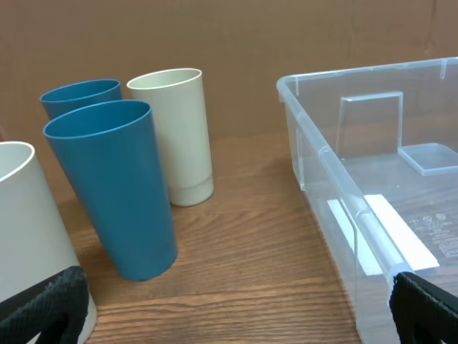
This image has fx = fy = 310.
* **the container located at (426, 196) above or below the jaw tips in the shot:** above
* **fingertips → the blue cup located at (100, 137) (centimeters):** 18.2
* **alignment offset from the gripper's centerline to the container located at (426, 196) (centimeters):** 22.9 right and 12.2 down
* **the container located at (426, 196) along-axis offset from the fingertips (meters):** 0.260
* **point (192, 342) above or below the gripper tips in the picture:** below
